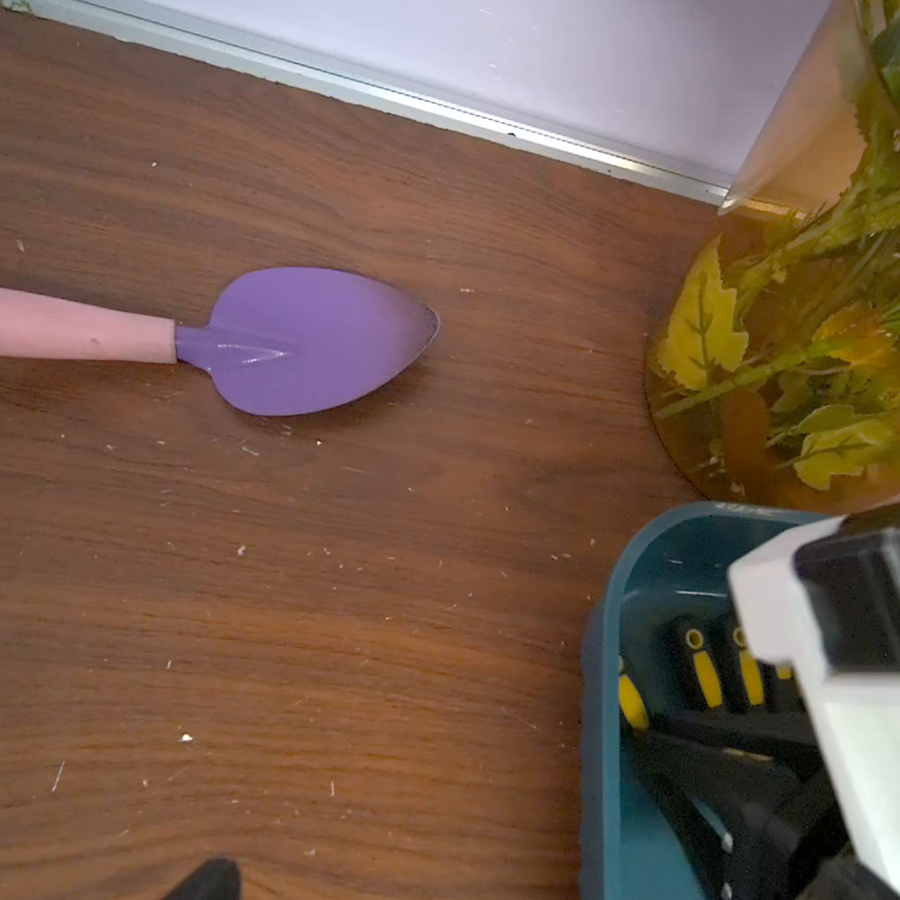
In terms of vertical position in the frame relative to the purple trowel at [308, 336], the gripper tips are further down.
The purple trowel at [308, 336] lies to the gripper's left.
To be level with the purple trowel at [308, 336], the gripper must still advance 22.7 cm.
